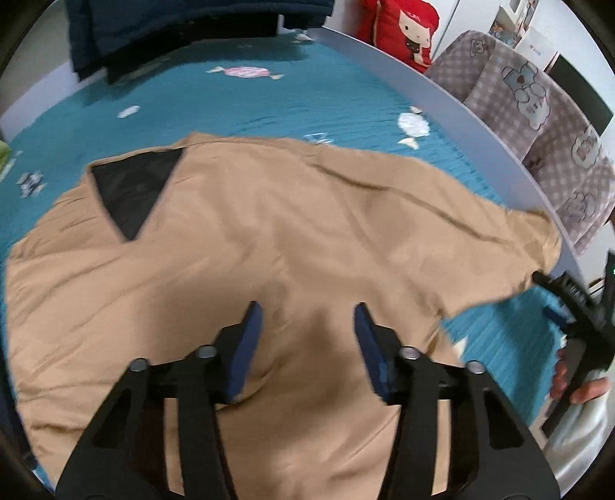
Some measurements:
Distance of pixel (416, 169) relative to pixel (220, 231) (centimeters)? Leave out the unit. 20
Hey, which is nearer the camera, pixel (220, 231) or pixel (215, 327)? pixel (215, 327)
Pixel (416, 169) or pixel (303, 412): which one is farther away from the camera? pixel (416, 169)
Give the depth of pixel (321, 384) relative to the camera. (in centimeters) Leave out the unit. 14
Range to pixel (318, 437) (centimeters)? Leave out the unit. 12
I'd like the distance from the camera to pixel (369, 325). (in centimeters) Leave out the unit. 10
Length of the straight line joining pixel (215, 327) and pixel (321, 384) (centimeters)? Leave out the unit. 8
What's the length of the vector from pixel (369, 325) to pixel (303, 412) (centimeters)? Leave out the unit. 9
